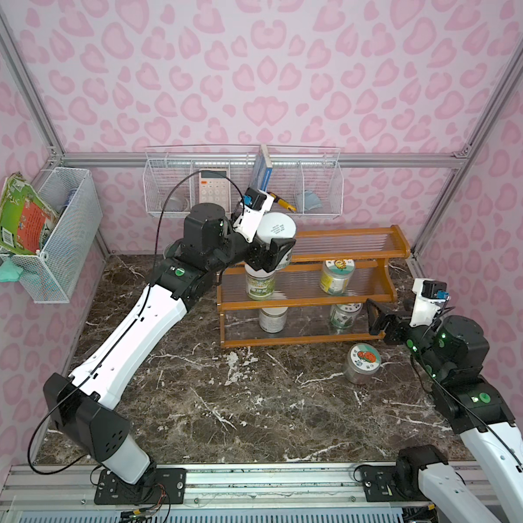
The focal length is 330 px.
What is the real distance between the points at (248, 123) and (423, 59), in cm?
45.5
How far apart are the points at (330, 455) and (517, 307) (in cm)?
60.9
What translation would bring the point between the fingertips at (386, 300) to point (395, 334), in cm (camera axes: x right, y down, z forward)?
-2.1, 5.8, -8.7
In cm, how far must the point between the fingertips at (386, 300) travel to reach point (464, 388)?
24.0
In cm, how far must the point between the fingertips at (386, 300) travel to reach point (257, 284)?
31.1
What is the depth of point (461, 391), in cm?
50.7
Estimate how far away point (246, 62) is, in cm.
80.9
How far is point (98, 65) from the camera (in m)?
0.799
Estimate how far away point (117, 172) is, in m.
1.027
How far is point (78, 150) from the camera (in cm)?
96.7
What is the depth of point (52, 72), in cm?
80.8
